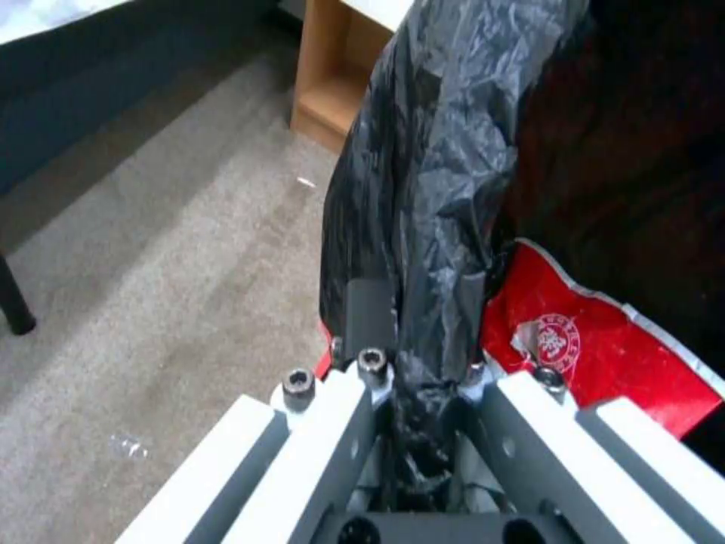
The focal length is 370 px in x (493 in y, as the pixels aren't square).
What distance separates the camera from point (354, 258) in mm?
136

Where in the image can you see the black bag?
(430, 173)

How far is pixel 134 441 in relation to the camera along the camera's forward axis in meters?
0.50

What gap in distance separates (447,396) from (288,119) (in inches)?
38.73

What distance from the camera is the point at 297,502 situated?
60 millimetres

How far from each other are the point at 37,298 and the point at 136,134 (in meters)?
0.35

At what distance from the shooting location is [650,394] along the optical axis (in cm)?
21.4

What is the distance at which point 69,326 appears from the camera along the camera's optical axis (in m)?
0.55

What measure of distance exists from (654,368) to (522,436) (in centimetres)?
20.5

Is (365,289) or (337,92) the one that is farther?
(337,92)

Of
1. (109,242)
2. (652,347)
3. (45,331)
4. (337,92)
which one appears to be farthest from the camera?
(337,92)

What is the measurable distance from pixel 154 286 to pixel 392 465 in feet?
2.13

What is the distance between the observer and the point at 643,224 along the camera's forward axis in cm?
21.5

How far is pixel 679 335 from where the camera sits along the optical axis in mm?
220

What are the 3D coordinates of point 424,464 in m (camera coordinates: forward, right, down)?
(0.087, 0.015, 0.035)

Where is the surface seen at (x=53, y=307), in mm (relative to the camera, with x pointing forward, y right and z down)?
(555, -467, 42)

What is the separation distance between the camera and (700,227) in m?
0.20

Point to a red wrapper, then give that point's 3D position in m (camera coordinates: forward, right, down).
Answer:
(605, 354), at (0.235, 0.159, 0.041)

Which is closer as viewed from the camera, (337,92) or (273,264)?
(273,264)
